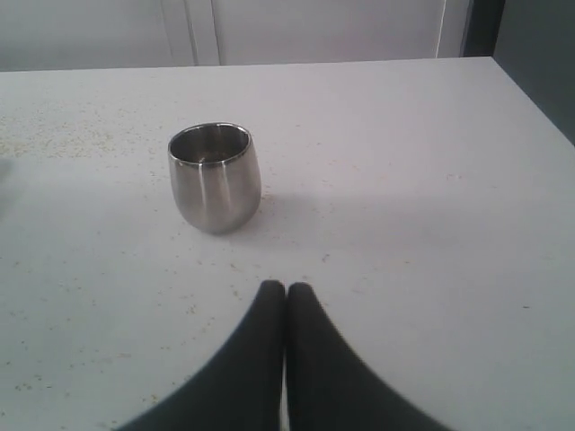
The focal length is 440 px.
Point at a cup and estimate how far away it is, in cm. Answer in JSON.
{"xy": [215, 178], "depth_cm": 35.3}
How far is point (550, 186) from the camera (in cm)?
41.6
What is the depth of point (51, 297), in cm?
34.5
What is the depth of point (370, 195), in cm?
42.4
